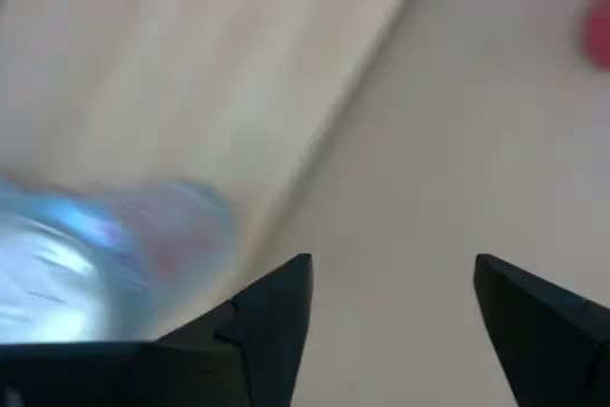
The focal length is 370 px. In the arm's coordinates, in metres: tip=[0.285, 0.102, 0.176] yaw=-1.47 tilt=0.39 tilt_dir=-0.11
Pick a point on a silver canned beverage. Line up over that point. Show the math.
Silver canned beverage: at (106, 253)
Where the gripper would land: (356, 241)
Gap right in the picture ≈ -0.147 m
Gap up in the picture ≈ -0.002 m
Picture right, in the arm's axes = (cos(yaw), sin(yaw)) = (cos(-1.47), sin(-1.47)) = (0.101, -0.995)
Picture up, in the arm's axes = (-sin(yaw), cos(yaw)) = (0.995, 0.101)
Move = gap right * picture right + gap up * picture up = -0.147 * (0.101, -0.995) + (-0.002) * (0.995, 0.101) = (-0.017, 0.146) m
New position = tip + move = (0.285, 0.102) + (-0.017, 0.146) = (0.268, 0.248) m
Length of the move = sqrt((-0.017)^2 + 0.146^2) = 0.147 m
Lined up before moving (within 0.02 m)? 0.147 >= 0.02, so no
